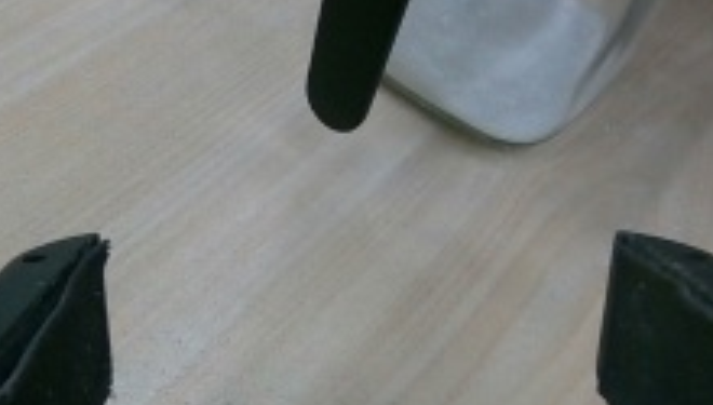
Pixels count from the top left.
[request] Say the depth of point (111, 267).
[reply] 14.4 centimetres or so.
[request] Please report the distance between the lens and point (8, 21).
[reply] The camera is 18.3 centimetres from point (8, 21).
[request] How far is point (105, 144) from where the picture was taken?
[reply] About 16.3 centimetres.
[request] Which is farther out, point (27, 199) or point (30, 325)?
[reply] Probably point (27, 199).
